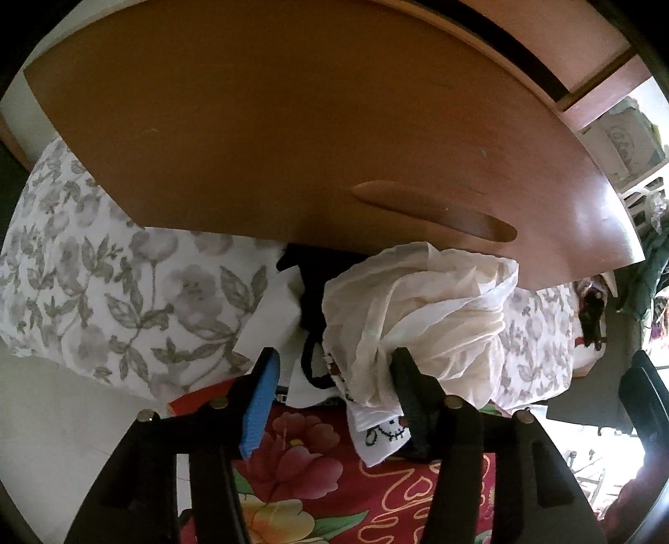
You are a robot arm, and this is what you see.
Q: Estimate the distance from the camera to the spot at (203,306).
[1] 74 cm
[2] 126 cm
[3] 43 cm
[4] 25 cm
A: [4]
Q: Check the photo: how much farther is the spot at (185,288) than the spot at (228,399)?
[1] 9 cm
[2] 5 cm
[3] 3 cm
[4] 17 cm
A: [4]
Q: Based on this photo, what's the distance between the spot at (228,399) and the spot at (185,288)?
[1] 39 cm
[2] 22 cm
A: [2]
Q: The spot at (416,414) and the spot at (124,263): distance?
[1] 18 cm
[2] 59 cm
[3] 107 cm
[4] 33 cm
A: [4]
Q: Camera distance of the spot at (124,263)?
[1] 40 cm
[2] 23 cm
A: [2]
